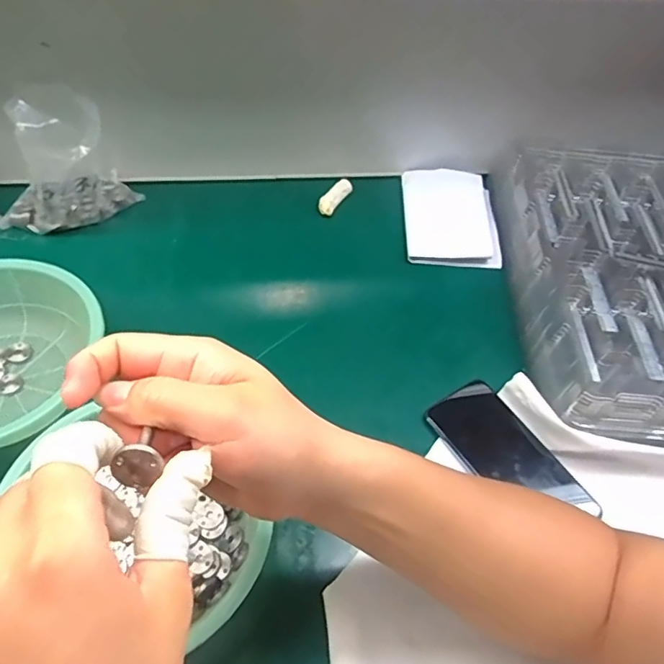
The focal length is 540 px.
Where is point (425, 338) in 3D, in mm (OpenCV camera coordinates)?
(98, 7, 572)

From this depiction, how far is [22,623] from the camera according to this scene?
6.44 inches

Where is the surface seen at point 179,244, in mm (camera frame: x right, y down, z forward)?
(-173, -100, 617)

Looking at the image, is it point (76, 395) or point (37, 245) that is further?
point (37, 245)

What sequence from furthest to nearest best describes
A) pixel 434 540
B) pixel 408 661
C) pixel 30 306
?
pixel 30 306, pixel 408 661, pixel 434 540

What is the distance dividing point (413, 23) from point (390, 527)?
563 millimetres

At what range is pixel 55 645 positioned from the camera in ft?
0.535

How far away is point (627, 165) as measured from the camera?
669 millimetres

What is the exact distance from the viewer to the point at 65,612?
6.51 inches

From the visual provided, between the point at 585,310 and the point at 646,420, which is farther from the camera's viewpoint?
the point at 585,310

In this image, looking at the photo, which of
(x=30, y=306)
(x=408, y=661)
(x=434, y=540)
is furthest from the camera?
(x=30, y=306)

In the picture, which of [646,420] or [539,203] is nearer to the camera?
[646,420]

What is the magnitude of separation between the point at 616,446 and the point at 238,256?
426 mm

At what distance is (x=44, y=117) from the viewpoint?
0.511m

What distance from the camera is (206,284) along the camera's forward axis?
0.590 m

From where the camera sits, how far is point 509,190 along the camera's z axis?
0.650 m

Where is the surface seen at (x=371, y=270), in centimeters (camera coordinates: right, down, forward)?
(4.4, -7.0, 61.4)

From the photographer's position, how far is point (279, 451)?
244 mm

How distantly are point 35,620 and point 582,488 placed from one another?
1.400 feet

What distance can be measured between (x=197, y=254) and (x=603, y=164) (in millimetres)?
504

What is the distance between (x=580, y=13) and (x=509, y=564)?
570 mm

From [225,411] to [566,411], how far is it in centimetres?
34.0

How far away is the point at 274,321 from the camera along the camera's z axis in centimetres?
56.3
